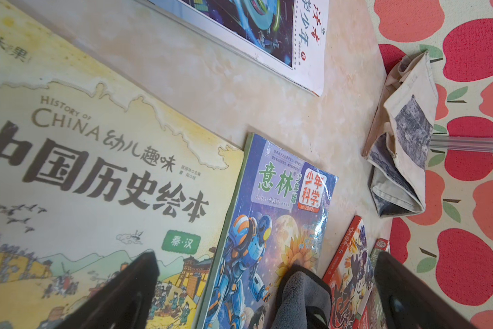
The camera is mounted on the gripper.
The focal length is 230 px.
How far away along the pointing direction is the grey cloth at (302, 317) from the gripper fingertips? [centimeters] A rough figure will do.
Still 8 centimeters.
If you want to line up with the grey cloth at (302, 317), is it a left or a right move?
Easy: right.
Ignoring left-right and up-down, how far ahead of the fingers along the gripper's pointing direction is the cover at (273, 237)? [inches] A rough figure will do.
5 inches along the approach axis.
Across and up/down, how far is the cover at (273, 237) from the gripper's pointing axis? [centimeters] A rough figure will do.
You'd move 1 centimeter right and 14 centimeters down.
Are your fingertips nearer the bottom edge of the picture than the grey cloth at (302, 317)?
No.
